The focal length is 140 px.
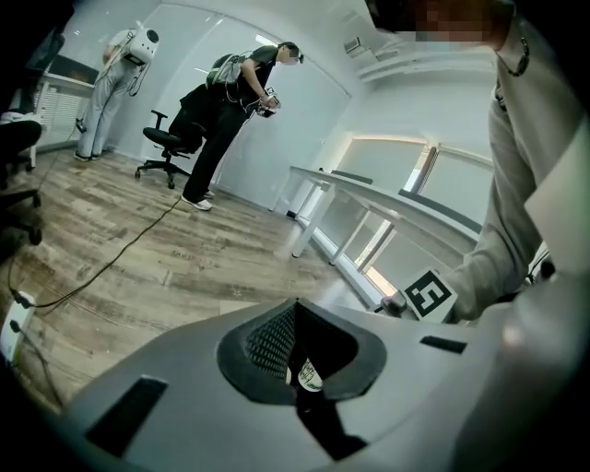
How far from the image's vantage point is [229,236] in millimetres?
918

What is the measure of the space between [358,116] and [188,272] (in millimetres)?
2862

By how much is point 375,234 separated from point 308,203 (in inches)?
48.48

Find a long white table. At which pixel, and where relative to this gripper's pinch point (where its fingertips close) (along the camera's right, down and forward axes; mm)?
[388,199], offset (418, -214, 465)

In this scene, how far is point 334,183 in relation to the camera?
0.970 metres

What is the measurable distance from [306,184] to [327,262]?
1303mm

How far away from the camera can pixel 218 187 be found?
1701 millimetres

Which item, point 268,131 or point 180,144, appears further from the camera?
point 268,131

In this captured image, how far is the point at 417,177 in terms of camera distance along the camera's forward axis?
109.3 cm

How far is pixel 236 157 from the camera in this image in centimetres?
162.3

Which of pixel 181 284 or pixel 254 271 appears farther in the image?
pixel 254 271

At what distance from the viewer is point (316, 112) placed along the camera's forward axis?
1.646 metres

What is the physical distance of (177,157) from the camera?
1.261 meters

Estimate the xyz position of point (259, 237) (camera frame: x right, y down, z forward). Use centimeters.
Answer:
(-31.7, 3.0, 114.1)

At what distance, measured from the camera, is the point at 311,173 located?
4.161ft

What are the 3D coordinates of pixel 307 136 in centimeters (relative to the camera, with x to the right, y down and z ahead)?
(14.7, -141.4, 178.6)

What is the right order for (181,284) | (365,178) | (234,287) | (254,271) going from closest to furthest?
1. (181,284)
2. (234,287)
3. (254,271)
4. (365,178)

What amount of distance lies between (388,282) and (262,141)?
2.221 m

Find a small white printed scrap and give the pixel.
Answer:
(307, 374)
